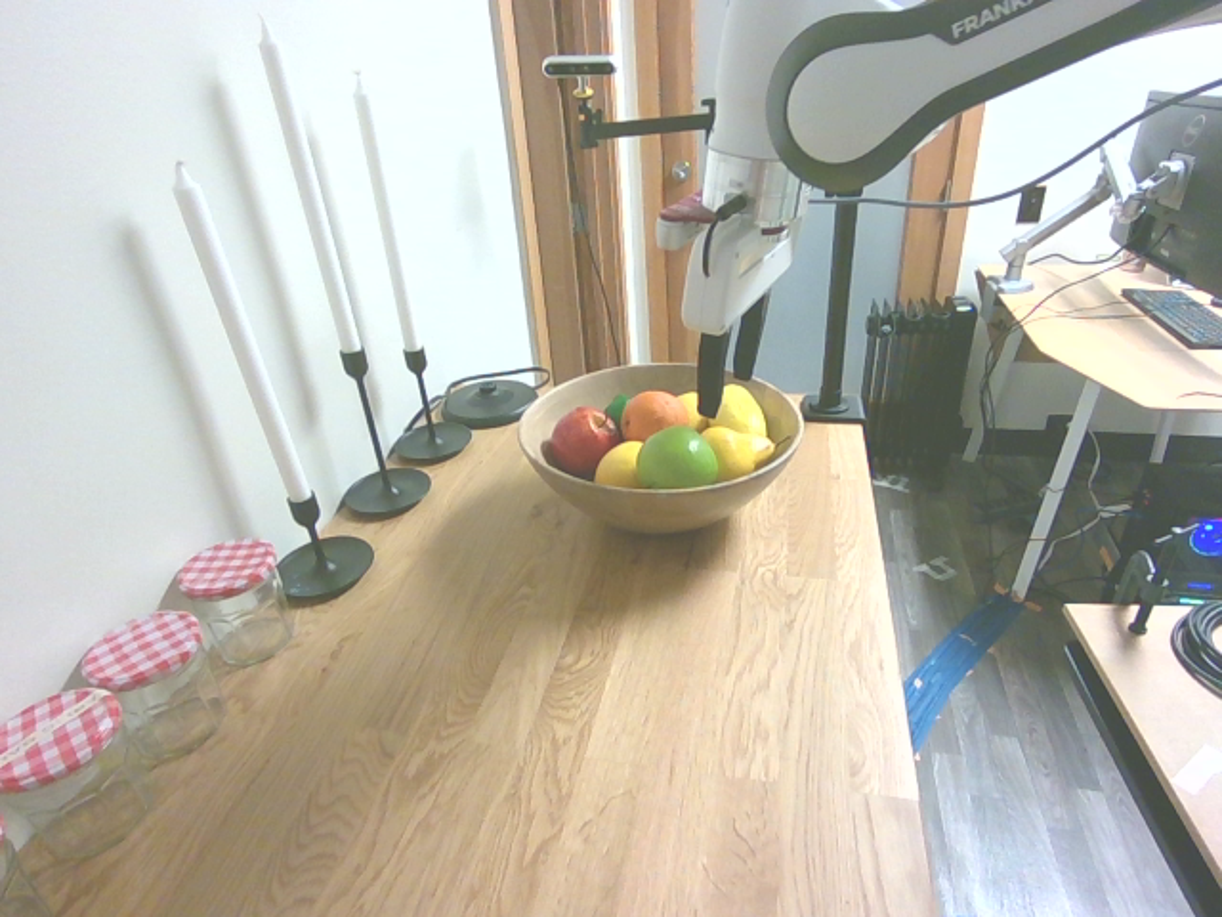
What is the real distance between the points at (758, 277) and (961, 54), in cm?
24.7
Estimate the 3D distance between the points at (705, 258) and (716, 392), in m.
0.143
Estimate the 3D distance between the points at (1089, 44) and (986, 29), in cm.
5.2
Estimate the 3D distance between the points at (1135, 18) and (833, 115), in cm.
14.9
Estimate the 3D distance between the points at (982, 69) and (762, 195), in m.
0.188
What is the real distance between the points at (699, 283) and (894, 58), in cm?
19.9
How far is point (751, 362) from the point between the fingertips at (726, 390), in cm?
4.4
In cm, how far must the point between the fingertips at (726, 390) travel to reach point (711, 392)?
5.5
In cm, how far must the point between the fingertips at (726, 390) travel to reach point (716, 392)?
5.6
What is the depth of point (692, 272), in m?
0.575
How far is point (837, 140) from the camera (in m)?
0.450
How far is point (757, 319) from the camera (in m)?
0.715
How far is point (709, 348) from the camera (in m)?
0.641
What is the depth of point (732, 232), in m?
0.573
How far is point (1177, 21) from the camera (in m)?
0.388
